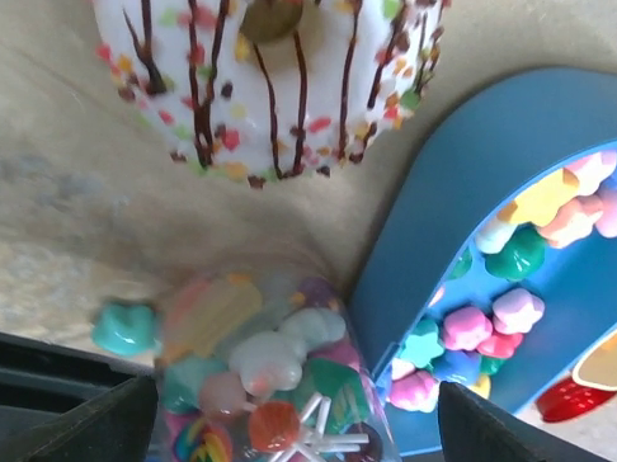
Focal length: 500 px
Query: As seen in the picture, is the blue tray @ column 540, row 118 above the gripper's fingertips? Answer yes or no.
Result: yes
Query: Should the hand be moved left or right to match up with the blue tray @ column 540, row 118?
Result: right
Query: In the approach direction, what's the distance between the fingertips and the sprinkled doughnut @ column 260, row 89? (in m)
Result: 0.016
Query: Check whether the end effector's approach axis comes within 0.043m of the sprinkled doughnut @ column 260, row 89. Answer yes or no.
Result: no
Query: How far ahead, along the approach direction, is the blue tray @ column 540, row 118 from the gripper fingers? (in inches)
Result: 1.5
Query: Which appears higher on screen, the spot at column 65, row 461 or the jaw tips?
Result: the jaw tips
